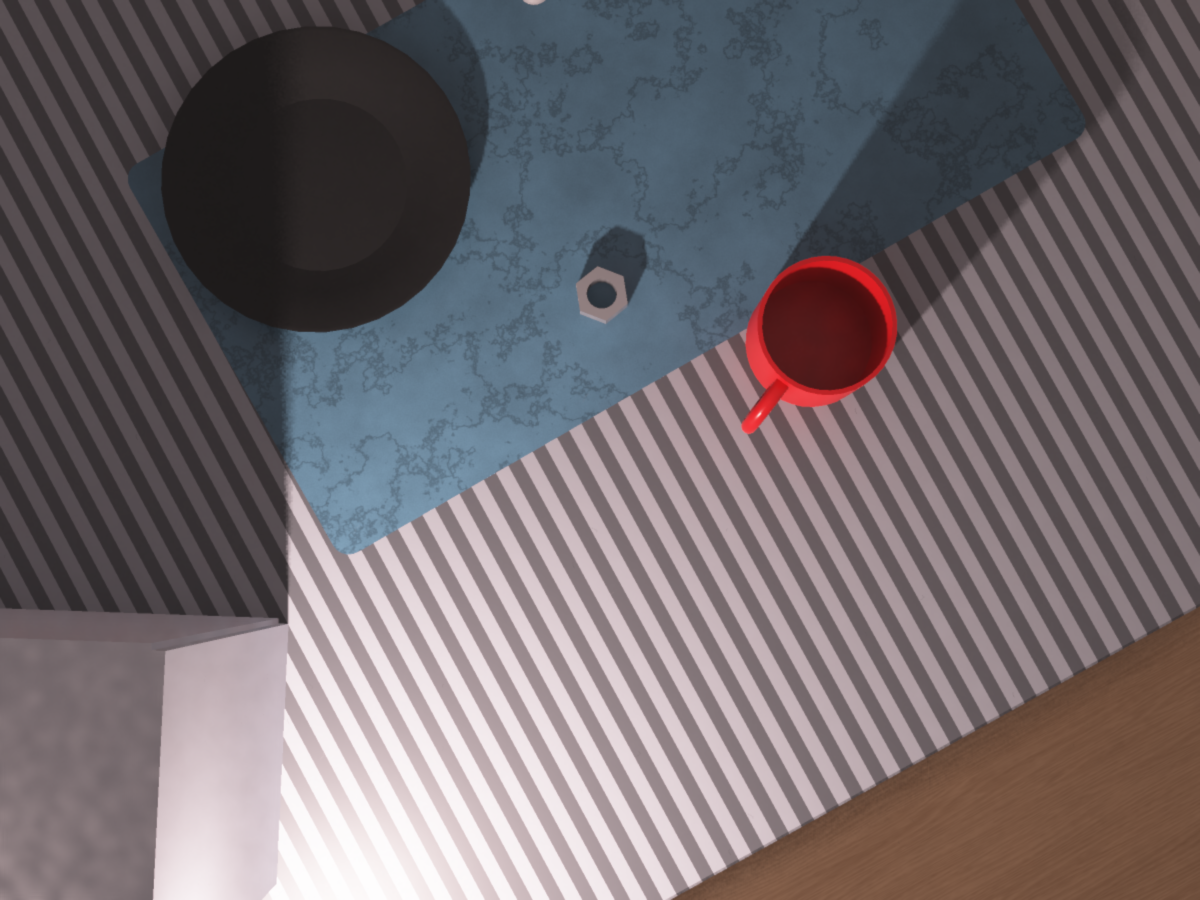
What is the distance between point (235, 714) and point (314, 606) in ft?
0.593

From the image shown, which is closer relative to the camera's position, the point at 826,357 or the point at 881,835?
the point at 826,357

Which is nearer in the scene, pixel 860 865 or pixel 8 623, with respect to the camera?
pixel 8 623

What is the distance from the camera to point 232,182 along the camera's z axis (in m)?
1.245

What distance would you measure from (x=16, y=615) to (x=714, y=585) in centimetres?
44.7

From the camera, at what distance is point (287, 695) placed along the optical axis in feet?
4.035

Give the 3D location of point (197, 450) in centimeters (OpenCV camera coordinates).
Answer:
(-27.1, 0.0, 123.9)

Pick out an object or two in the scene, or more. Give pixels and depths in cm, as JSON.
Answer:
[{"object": "plate", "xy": [315, 179], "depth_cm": 124.5}, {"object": "mug", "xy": [818, 334], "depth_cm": 124.0}]

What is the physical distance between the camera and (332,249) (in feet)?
4.077

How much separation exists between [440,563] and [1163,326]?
0.514 metres

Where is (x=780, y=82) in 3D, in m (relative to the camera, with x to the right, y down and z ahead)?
(0.123, -0.250, 1.254)

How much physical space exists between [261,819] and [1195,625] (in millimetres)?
1367

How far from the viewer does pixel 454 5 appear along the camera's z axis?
1256 millimetres

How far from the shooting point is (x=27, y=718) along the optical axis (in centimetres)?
87.9

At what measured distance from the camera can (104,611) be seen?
4.044ft

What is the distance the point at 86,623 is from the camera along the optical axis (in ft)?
3.475

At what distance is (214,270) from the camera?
122.7 cm

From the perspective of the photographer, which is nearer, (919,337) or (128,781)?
(128,781)
